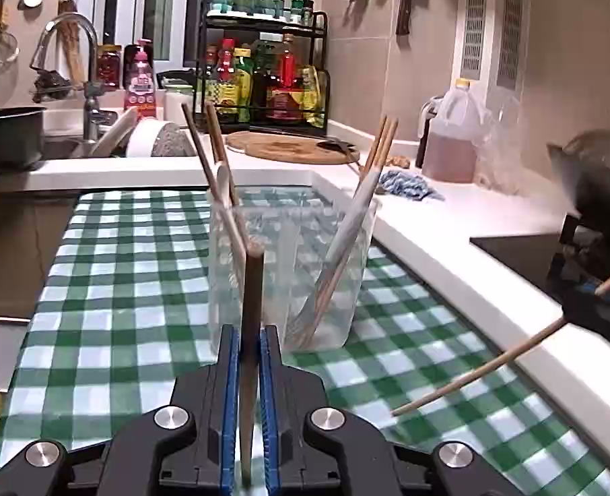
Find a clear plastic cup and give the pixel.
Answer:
(294, 280)

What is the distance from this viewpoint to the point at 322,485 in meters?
0.066

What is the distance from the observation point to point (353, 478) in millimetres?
64

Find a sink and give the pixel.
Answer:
(62, 145)

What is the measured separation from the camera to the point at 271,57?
121.5 cm

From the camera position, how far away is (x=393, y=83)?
0.987 metres

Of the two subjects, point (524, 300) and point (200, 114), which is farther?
point (200, 114)

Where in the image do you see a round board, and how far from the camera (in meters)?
(287, 145), 1.013 meters

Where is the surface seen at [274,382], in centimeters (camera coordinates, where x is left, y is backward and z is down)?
(0.7, -9.5, 3.2)

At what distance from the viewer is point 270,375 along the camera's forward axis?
0.099 meters

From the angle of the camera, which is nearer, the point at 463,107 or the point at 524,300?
the point at 524,300

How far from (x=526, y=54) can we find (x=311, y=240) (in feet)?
3.209

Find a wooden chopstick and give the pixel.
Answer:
[252,307]

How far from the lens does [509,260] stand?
538mm

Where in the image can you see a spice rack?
[264, 71]

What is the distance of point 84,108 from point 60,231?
484 mm

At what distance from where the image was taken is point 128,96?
3.675ft

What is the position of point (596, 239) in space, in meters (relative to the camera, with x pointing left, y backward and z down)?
(-0.486, -0.564, -0.009)

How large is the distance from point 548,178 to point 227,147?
83.2cm

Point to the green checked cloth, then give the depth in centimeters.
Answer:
(129, 307), 42.5 centimeters

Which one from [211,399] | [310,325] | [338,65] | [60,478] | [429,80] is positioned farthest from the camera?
[338,65]

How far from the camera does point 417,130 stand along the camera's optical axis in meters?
0.996

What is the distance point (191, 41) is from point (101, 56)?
0.316 metres
